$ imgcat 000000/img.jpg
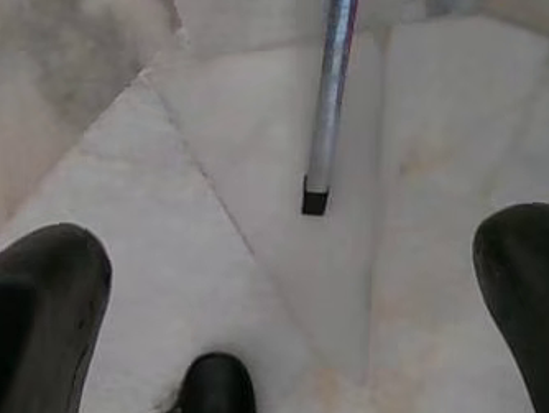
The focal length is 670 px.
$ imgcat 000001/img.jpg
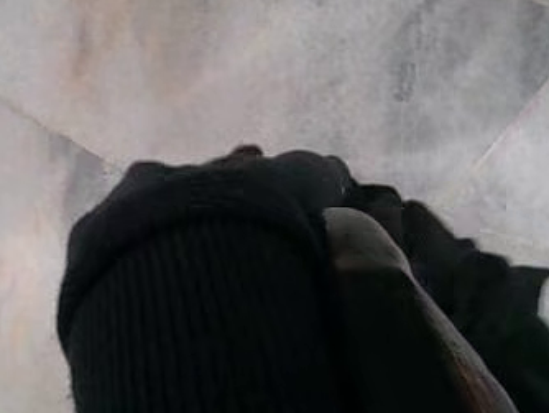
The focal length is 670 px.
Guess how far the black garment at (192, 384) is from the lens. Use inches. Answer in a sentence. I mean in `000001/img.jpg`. Its depth is about 2.4 inches.
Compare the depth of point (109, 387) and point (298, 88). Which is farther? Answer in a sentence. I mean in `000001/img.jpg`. Point (298, 88) sits farther back.
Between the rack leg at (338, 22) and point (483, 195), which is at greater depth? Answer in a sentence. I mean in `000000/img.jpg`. Point (483, 195) is further.
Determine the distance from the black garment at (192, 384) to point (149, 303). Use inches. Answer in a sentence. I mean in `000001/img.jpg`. They're about 0.4 inches apart.
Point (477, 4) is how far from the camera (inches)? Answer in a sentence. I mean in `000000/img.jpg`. I'd estimate 26.3 inches.
